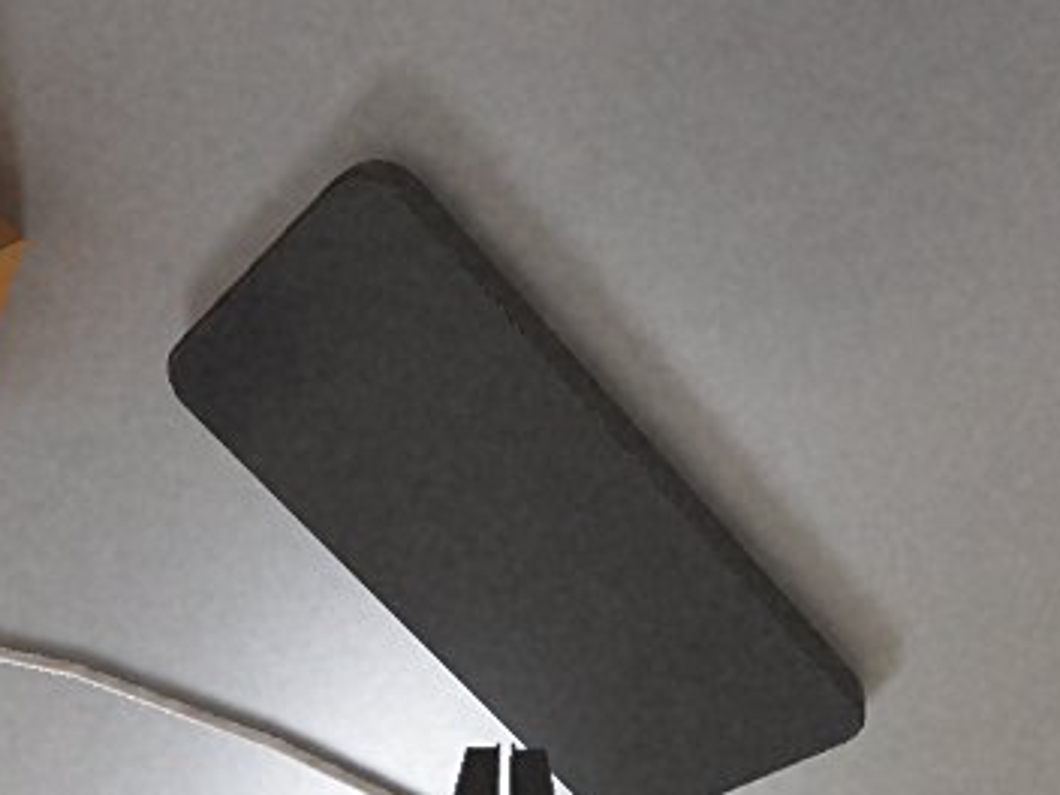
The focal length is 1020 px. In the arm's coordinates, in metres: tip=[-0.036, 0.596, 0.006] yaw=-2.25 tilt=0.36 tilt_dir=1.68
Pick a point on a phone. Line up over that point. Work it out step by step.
Phone: at (507, 507)
Where the gripper would land: (645, 403)
Error right in the picture ≈ -0.025 m
Error up in the picture ≈ -0.024 m
Picture right, in the arm's axes = (cos(yaw), sin(yaw)) = (cos(-2.25), sin(-2.25)) = (-0.628, -0.778)
Picture up, in the arm's axes = (-sin(yaw), cos(yaw)) = (0.778, -0.628)
Move = error right × picture right + error up × picture up = -0.025 × (-0.628, -0.778) + (-0.024) × (0.778, -0.628) = (-0.003, 0.035) m
Target = tip + move = (-0.036, 0.596) + (-0.003, 0.035) = (-0.039, 0.631) m
Distance to move = √((-0.003)² + 0.035²) = 0.035 m
Already lined up (within 0.02 m)? 0.035 ≥ 0.02, so no
